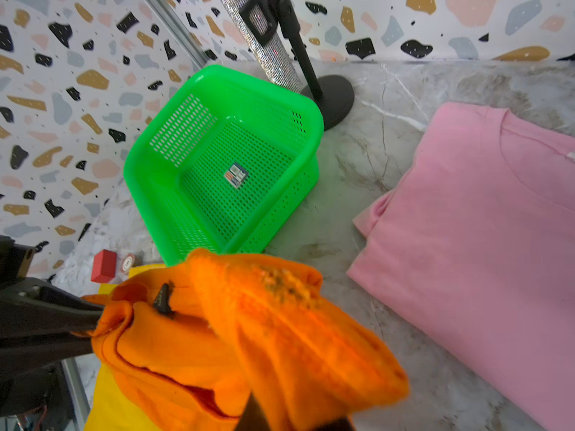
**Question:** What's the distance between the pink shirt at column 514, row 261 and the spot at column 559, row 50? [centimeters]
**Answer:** 27.0 centimeters

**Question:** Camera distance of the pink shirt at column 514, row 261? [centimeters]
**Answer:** 22.5 centimeters

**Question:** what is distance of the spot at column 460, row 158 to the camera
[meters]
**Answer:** 0.279 meters

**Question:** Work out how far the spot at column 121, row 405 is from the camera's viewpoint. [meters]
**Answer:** 0.358 meters

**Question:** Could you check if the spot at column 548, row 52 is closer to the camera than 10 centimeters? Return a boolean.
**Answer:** False

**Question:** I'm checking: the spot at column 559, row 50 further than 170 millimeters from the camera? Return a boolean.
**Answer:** True

